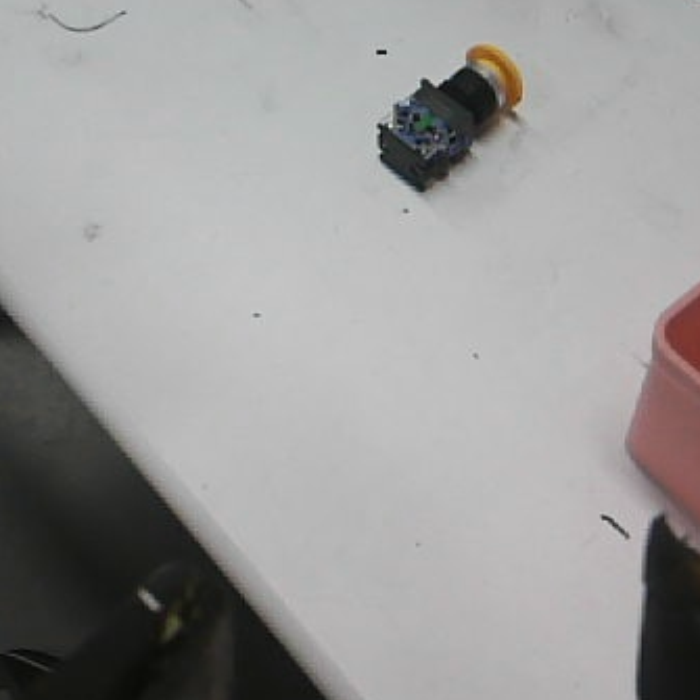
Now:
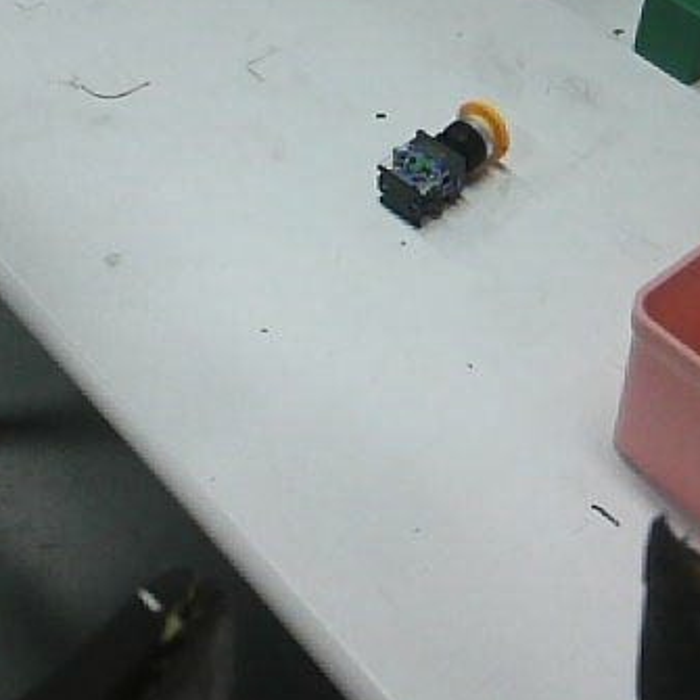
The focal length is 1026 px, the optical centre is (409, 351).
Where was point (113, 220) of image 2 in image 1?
[89, 183]
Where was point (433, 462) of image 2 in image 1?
[435, 467]
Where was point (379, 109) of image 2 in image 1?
[379, 44]
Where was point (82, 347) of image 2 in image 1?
[60, 336]
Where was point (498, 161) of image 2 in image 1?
[510, 110]
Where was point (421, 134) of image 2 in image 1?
[425, 85]
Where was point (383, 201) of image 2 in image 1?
[383, 160]
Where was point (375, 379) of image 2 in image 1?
[373, 370]
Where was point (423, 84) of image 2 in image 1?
[428, 12]
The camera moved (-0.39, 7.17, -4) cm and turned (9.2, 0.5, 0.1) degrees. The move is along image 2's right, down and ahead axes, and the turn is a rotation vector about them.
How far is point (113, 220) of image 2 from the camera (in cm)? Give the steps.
In image 1: (89, 183)
Lens distortion: small
With the camera's turn undone = (89, 183) rotated by (-9.2, -0.5, -0.1) degrees = (83, 350)
Shift in y = 350 - 220 = 130 px
Pixels from centre = 350 - 351 = -1 px
Depth = (focal length × move down - pixels from centre × move ahead) / shift = (1026 × 7.17 - (-1) × (-4)) / 130 = (7356.42 - 4) / 130 = 7352.42 / 130 = 56.6 cm
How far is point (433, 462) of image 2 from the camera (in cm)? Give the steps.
In image 1: (435, 467)
Lens distortion: small
With the camera's turn undone = (435, 467) rotated by (-9.2, -0.5, -0.1) degrees = (427, 638)
Shift in y = 638 - 462 = 176 px
Pixels from centre = 638 - 351 = 287 px
Depth = (focal length × move down - pixels from centre × move ahead) / shift = (1026 × 7.17 - 287 × (-4)) / 176 = (7356.42 - (-1148)) / 176 = 8504.42 / 176 = 48.3 cm
